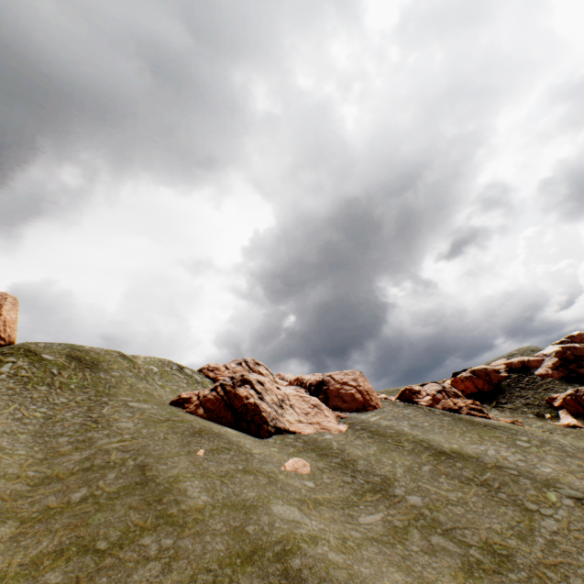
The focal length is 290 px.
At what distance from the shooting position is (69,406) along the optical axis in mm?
27151

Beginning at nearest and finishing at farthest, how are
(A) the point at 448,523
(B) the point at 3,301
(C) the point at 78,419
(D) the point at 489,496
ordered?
(A) the point at 448,523
(D) the point at 489,496
(C) the point at 78,419
(B) the point at 3,301

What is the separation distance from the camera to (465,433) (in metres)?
27.9

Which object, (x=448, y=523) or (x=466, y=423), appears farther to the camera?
(x=466, y=423)

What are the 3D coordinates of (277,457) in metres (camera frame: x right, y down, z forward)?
(-1.15, 12.95, 22.87)

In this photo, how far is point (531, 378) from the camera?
4698 cm

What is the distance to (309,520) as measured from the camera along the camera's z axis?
592 inches

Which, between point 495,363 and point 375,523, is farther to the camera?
point 495,363

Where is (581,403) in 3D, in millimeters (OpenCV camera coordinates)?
(37273, 14512, 37790)

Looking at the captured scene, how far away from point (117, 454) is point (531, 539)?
954 inches

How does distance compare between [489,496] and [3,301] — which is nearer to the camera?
[489,496]

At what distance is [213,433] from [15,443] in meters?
12.9

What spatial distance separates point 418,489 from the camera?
19.2 metres

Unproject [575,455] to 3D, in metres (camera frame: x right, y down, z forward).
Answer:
(23.52, 13.63, 24.38)

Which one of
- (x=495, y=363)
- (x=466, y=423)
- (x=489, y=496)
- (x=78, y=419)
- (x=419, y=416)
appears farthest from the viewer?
(x=495, y=363)

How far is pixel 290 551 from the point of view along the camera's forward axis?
1237 cm

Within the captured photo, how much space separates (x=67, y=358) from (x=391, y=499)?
38.3 metres

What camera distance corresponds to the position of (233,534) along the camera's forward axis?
13088mm

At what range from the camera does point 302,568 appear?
38.1 feet

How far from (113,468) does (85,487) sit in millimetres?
1922

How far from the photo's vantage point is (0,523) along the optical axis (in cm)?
1277

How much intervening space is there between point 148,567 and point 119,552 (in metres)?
1.59

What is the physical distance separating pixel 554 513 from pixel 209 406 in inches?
1063
